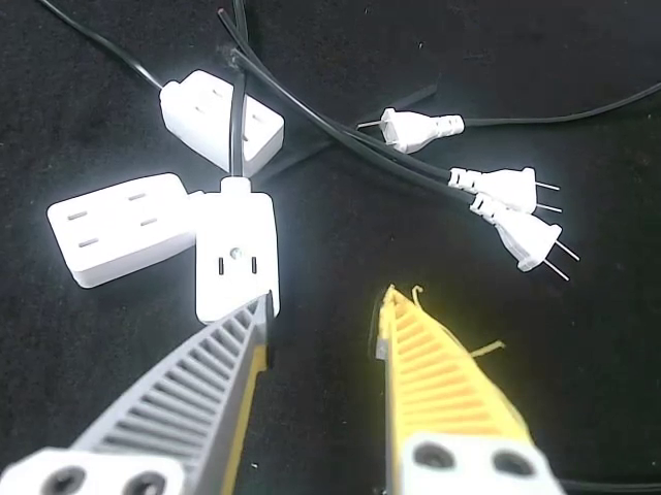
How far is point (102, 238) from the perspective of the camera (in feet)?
0.556

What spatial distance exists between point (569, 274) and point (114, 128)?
0.703ft

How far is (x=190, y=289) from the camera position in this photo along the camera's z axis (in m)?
0.186

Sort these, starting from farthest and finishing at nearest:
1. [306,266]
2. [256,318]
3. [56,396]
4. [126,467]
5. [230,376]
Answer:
[306,266] > [56,396] > [256,318] > [230,376] > [126,467]

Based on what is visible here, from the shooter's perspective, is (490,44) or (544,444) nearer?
(544,444)

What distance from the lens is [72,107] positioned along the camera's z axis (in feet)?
0.708

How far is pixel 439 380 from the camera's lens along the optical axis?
0.312ft

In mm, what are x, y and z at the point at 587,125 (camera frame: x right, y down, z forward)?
(142, -60, 250)

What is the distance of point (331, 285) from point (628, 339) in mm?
128

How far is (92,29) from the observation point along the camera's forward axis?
23.8 centimetres

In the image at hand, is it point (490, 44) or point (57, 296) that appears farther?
point (490, 44)

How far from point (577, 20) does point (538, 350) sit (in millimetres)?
213

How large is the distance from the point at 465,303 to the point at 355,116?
105 millimetres

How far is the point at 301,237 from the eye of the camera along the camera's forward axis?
20.1 cm

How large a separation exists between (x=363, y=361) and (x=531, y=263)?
8.4 centimetres

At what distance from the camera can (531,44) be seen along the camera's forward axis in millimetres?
272

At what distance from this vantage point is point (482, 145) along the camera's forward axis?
0.235 metres

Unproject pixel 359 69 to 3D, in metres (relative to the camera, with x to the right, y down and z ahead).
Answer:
(0.022, -0.089, 0.248)

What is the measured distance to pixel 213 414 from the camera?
3.55 inches

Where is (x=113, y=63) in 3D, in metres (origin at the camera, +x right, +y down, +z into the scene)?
(-0.100, -0.086, 0.230)

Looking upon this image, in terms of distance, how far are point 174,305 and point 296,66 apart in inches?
5.43

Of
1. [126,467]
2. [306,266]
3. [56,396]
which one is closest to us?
[126,467]

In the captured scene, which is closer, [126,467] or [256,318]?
[126,467]
